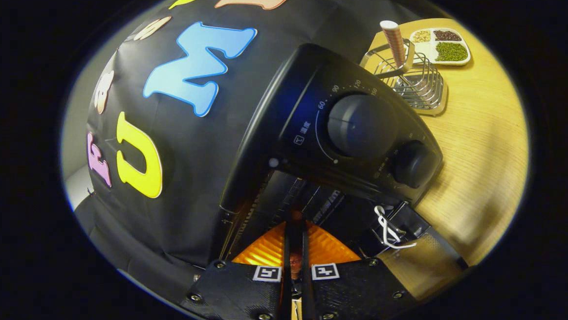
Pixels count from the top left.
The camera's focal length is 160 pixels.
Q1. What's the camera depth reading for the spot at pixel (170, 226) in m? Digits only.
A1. 0.489

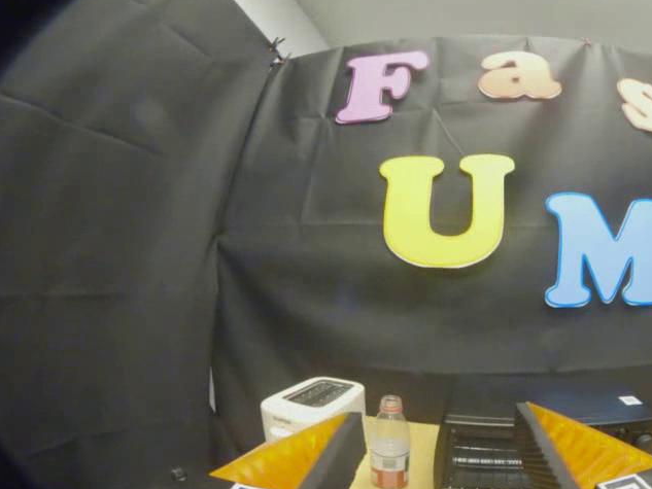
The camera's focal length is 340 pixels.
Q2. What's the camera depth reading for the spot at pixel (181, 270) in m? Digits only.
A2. 0.839

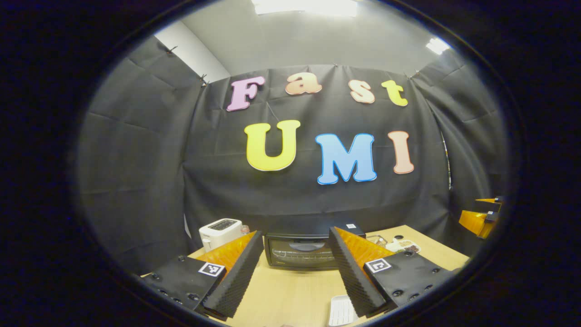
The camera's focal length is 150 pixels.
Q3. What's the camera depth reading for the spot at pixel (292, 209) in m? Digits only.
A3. 0.812

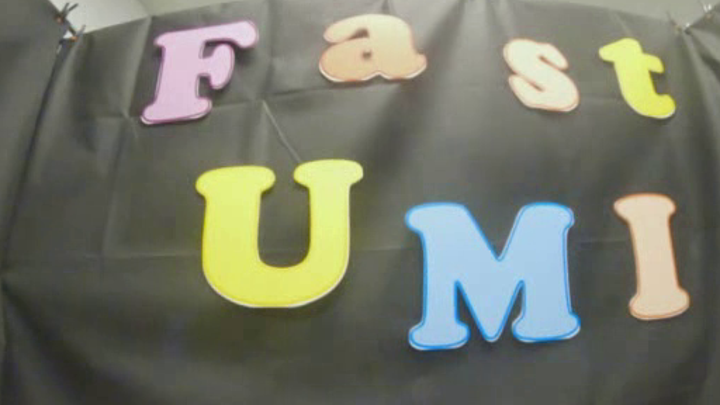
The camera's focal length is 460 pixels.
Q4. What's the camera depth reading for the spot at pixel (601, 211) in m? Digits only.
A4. 0.957

